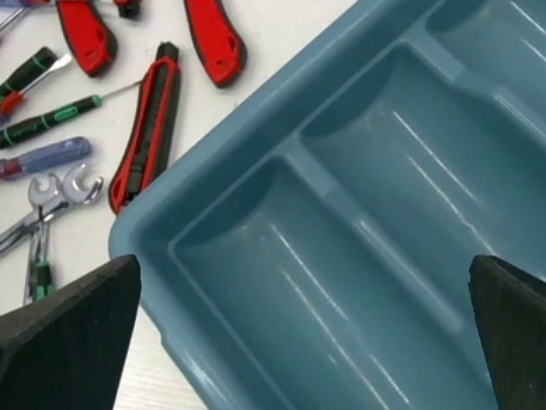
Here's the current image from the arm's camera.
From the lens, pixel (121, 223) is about 360 mm away.
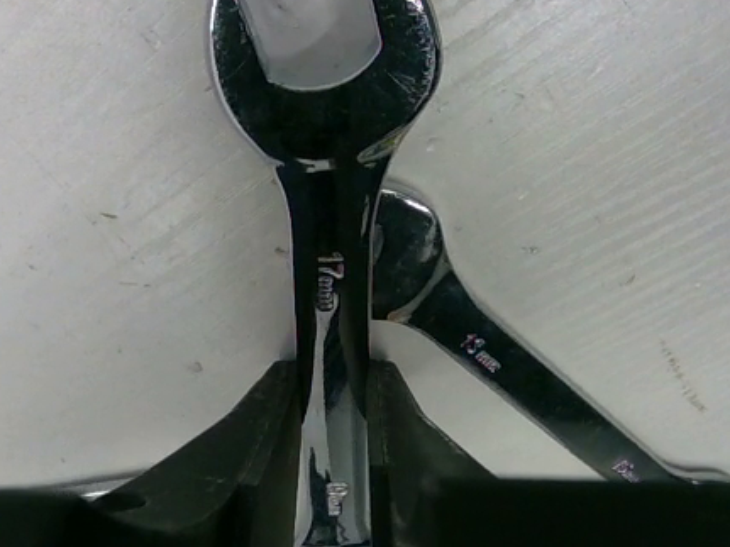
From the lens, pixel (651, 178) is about 127 mm away.
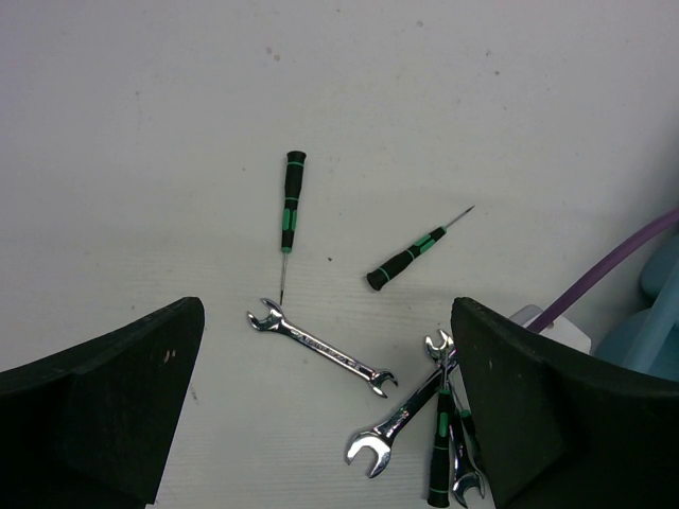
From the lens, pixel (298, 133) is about 414 mm away.
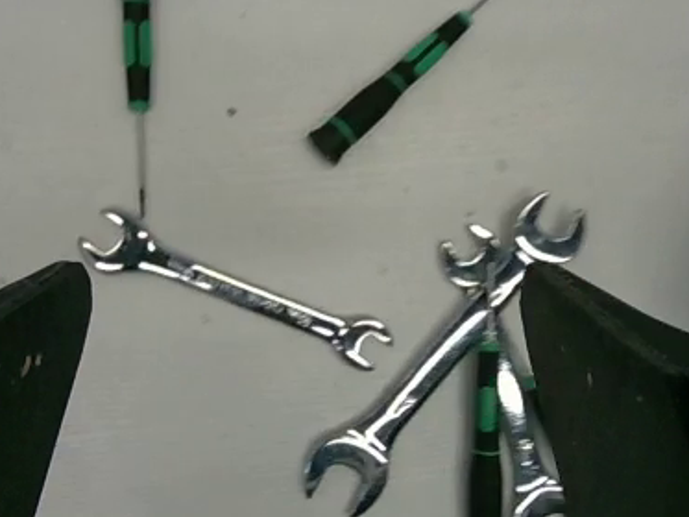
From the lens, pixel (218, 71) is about 332 mm away.
